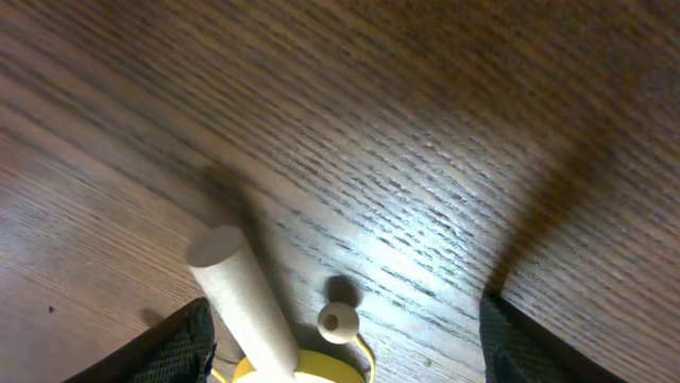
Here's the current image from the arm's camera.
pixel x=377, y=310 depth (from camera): 102 millimeters
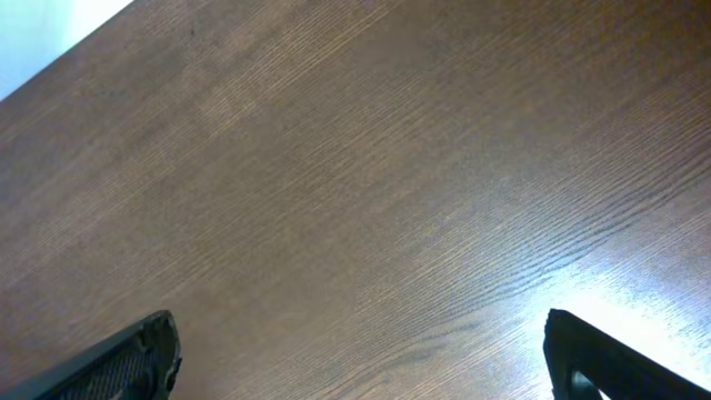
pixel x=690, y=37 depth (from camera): 300 millimeters
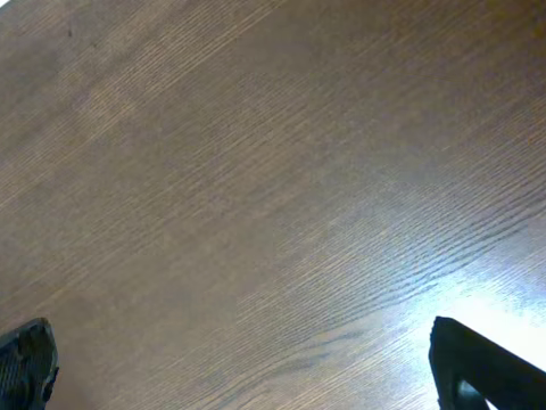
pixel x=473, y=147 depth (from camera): 329 millimeters
